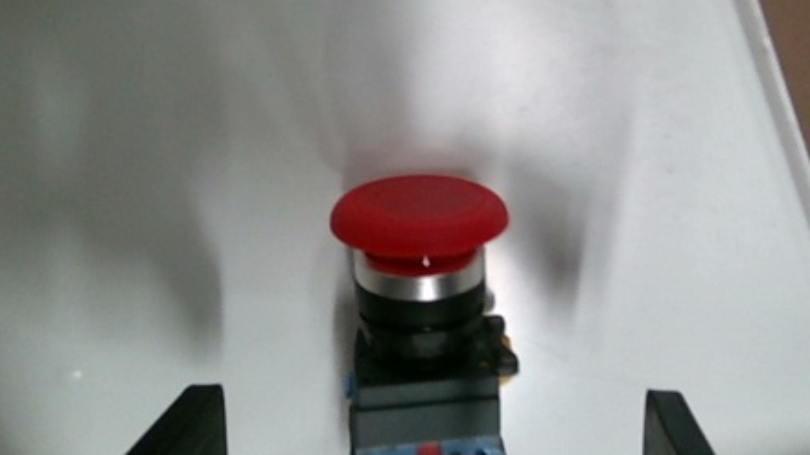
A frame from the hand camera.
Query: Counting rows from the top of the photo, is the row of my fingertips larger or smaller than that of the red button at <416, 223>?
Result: Larger
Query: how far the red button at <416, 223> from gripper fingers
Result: About 1.7 inches
